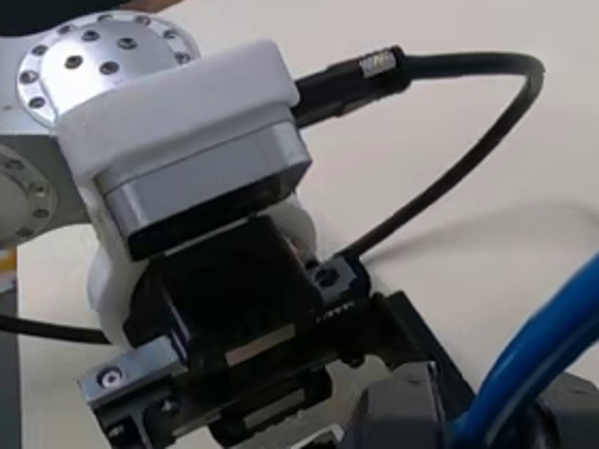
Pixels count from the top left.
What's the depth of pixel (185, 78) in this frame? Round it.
17 cm
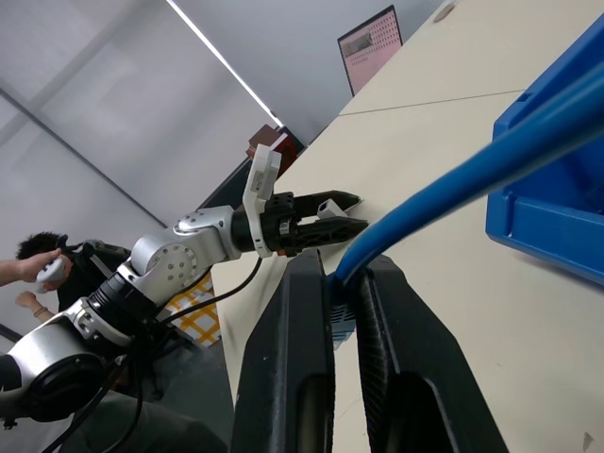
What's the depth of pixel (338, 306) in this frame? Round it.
9 cm
